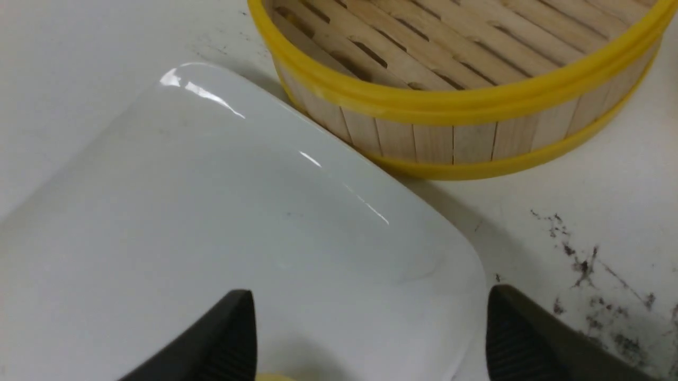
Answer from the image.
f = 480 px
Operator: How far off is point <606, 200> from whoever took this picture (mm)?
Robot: 241 mm
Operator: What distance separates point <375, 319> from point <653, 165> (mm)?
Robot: 161 mm
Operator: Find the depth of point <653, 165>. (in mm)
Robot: 245 mm
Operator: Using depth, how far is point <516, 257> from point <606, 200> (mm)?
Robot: 55 mm
